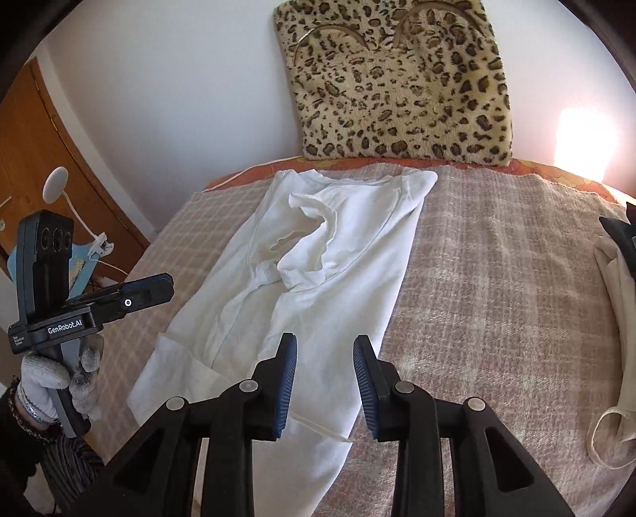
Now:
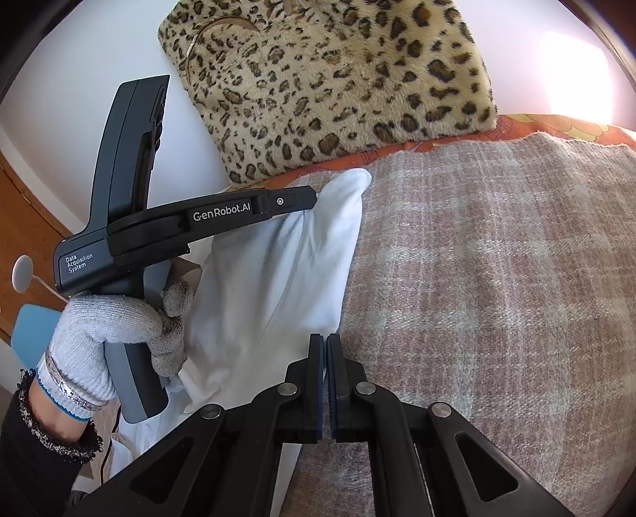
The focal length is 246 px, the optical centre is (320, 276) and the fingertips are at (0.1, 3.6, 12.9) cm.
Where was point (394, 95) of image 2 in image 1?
[451, 129]
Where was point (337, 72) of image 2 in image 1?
[417, 101]
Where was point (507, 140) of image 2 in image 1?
[514, 175]
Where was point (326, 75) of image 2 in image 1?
[409, 101]
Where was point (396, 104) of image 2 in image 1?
[450, 135]
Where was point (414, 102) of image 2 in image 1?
[462, 137]
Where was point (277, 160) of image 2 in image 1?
[355, 147]
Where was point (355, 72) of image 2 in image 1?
[429, 106]
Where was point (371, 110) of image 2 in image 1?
[433, 134]
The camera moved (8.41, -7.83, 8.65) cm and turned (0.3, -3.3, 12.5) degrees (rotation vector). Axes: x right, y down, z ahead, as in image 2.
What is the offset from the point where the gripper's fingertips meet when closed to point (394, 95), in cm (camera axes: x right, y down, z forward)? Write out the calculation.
In image 1: (451, 129)
Lens distortion: too large to triangulate
Estimated depth: about 17.5 cm
Right of the camera: about 6.8 cm
Down from the camera: about -16.7 cm
Offset = (right, down, depth) - fingertips = (6.8, -16.7, 17.5) - (0.1, 3.6, 12.9) = (6.7, -20.3, 4.6) cm
Between the fingers? no
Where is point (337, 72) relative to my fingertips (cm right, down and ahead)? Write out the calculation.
In image 1: (417, 101)
Lens distortion: too large to triangulate
Estimated depth: about 18.5 cm
Right of the camera: about 1.7 cm
Down from the camera: about -20.6 cm
Offset = (right, down, depth) - fingertips = (1.7, -20.6, 18.5) - (0.1, 3.6, 12.9) = (1.6, -24.2, 5.6) cm
Between the fingers? no
